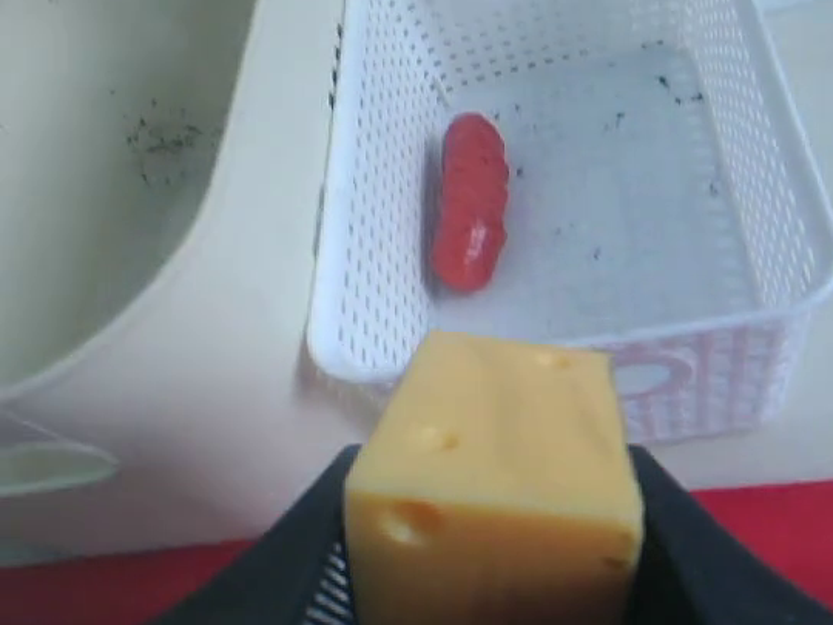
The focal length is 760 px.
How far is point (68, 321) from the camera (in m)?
0.356
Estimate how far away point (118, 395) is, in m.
0.181
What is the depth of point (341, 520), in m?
0.091
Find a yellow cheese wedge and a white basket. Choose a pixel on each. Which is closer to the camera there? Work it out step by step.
Yellow cheese wedge: pixel (494, 505), depth ≈ 8.2 cm
White basket: pixel (674, 246), depth ≈ 29.9 cm
Comparison: 8.2 < 29.9
Closer to the camera: yellow cheese wedge
